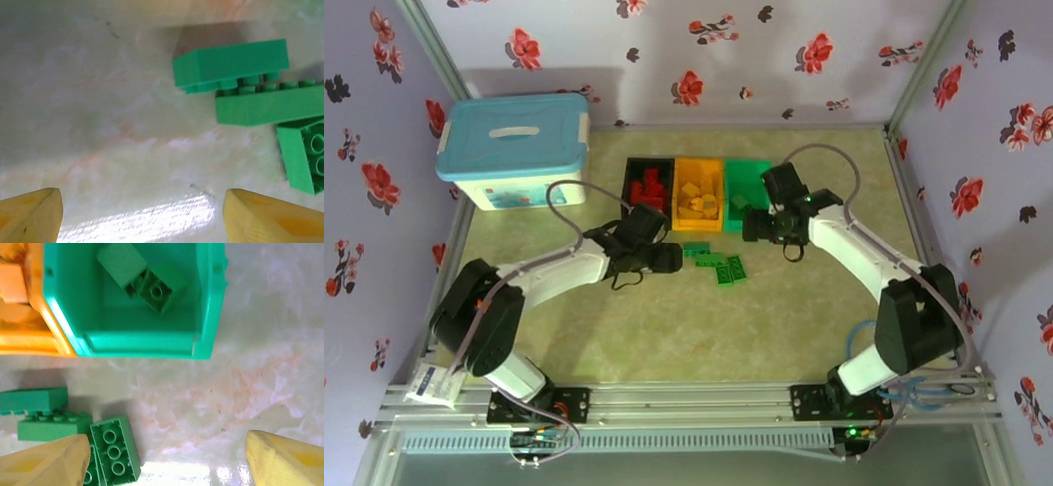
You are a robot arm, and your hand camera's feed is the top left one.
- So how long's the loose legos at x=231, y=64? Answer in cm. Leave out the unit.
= 7.0
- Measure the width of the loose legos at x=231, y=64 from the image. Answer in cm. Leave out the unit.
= 2.4
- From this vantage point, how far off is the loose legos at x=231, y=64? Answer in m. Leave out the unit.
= 0.140
